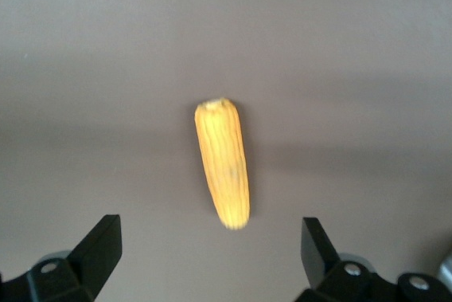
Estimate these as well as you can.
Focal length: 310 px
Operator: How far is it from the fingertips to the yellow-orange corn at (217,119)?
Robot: 173 millimeters
